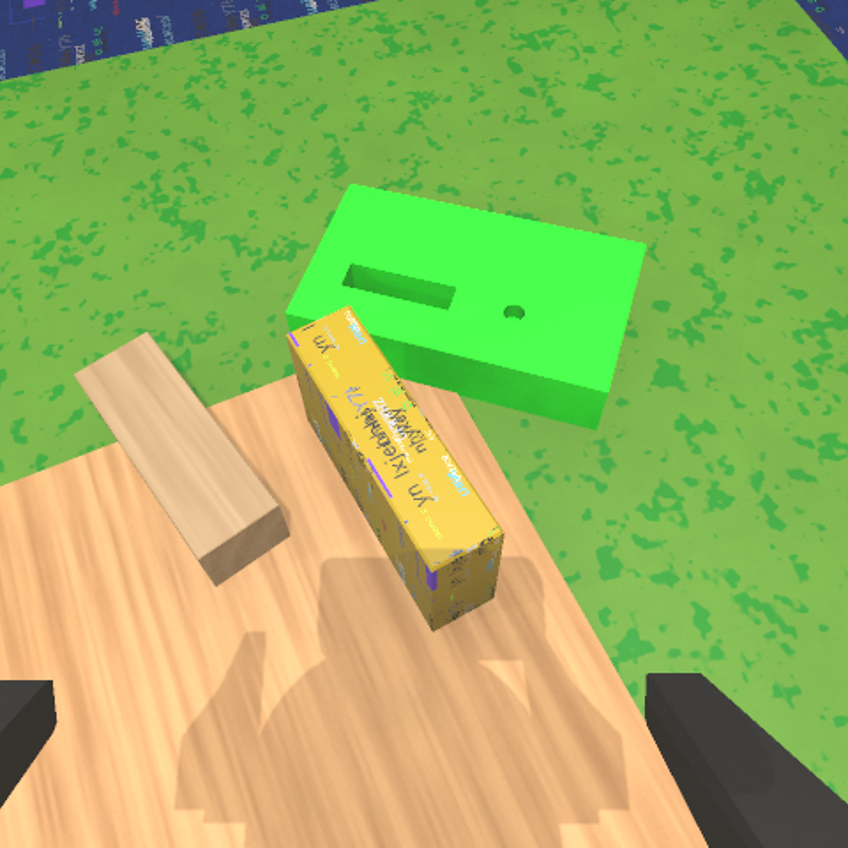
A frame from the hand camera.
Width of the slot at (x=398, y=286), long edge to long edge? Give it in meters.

0.01 meters

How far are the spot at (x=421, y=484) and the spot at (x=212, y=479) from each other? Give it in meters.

0.07 meters

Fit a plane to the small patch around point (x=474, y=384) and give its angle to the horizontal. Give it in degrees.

90 degrees

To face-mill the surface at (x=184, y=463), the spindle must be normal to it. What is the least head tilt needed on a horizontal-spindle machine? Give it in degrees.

90 degrees

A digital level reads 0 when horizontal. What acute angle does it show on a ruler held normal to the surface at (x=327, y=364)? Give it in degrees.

90 degrees

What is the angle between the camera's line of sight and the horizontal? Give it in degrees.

59 degrees

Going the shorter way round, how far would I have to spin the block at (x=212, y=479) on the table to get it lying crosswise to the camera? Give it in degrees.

52 degrees

